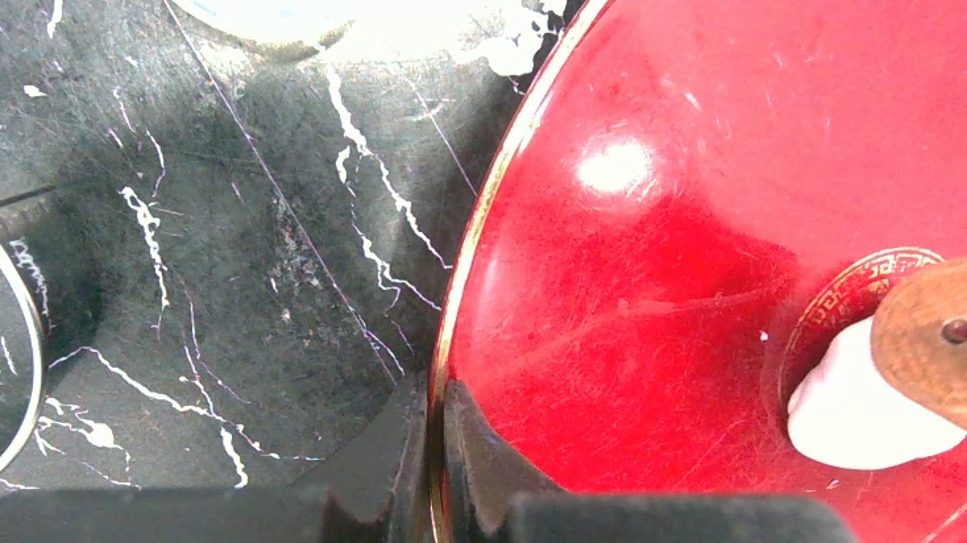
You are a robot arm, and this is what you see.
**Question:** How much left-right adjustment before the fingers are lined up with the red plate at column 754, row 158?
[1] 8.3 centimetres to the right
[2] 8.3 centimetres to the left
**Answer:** 1

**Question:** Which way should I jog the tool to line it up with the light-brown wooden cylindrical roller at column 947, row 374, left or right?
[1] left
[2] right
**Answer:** 2

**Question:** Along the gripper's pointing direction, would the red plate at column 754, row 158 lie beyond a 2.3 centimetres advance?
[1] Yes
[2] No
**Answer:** 1

